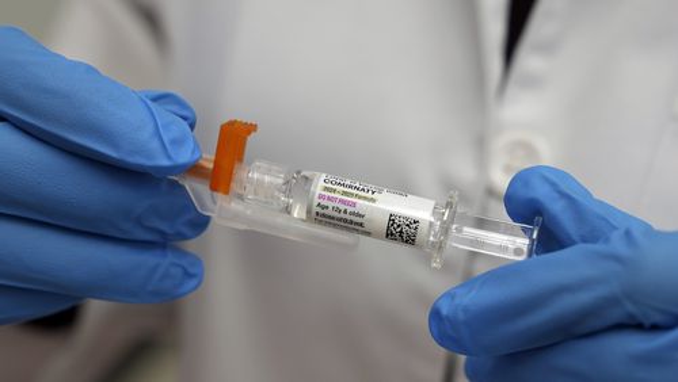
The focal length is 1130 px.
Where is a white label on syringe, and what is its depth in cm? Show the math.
Position in the image: (370, 210)
Endpoints: (312, 194), (429, 225)
Apparent size = √((429 - 312)² + (225 - 194)²) = 121 px
Real size ≈ 3.1 cm
Distance from the camera = focal length · real size / apparent size = 1130 · 3.1 / 121 = 29.0 cm
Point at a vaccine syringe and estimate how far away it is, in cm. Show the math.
Position in the image: (338, 207)
Endpoints: (181, 175), (533, 248)
Apparent size = √((533 - 181)² + (248 - 175)²) = 359 px
Real size ≈ 9.6 cm
Distance from the camera = focal length · real size / apparent size = 1130 · 9.6 / 359 = 30.2 cm
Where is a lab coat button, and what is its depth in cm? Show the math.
Position in the image: (513, 156)
Endpoints: (490, 180), (536, 134)
Apparent size = √((536 - 490)² + (180 - 134)²) = 65 px
Real size ≈ 1.9 cm
Distance from the camera = focal length · real size / apparent size = 1130 · 1.9 / 65 = 33.0 cm
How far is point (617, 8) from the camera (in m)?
0.320
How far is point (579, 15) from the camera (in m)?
0.324
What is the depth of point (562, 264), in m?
0.273
